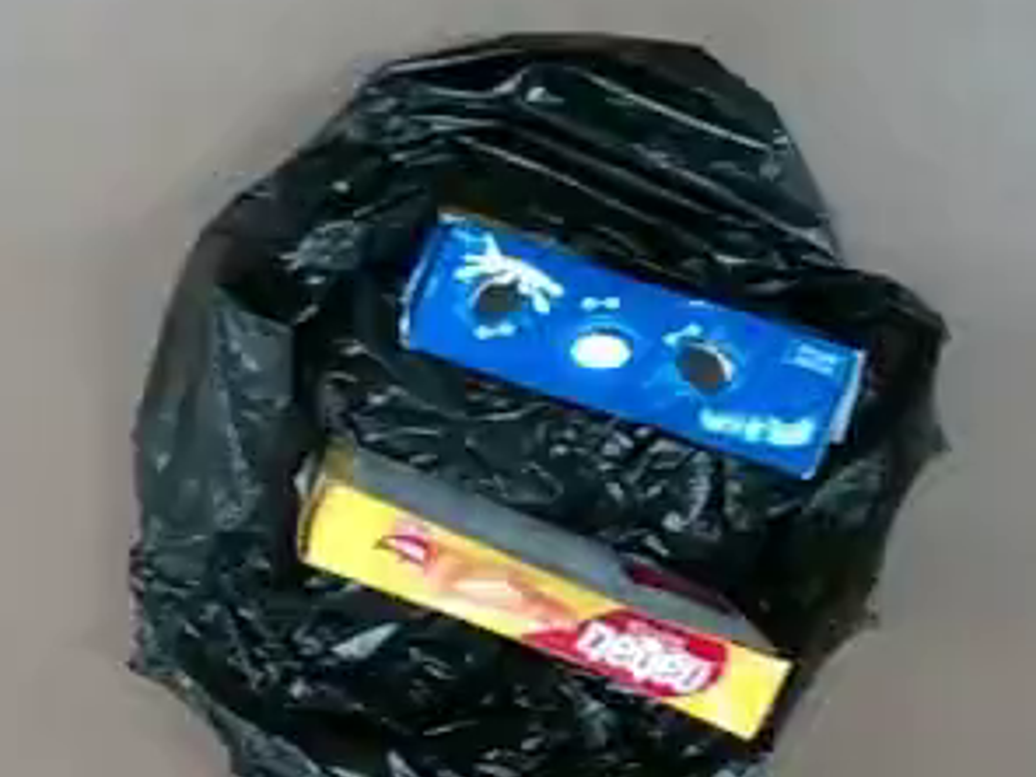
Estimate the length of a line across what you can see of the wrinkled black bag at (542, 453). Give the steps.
Real span ≈ 33.5 cm
Edge pixels: (236, 760), (813, 184)
Span in the image = √((813 - 236)² + (760 - 184)²) = 815 px
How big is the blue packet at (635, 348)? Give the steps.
Real span ≈ 18.4 cm
Edge pixels: (413, 272), (850, 423)
Span in the image = √((850 - 413)² + (423 - 272)²) = 462 px
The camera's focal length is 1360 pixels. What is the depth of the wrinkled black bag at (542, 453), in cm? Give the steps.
Distance = focal length × real span / span in the image = 1360 × 33.5 / 815 = 55.9 cm
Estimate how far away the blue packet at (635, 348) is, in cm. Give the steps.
Distance = focal length × real span / span in the image = 1360 × 18.4 / 462 = 54.2 cm
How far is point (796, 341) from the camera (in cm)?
52.8
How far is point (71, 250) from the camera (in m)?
0.559
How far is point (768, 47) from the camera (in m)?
0.549
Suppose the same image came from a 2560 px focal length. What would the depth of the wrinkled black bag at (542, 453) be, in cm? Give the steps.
Distance = focal length × real span / span in the image = 2560 × 33.5 / 815 = 105.2 cm
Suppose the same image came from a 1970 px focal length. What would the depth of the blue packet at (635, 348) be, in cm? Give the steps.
Distance = focal length × real span / span in the image = 1970 × 18.4 / 462 = 78.5 cm
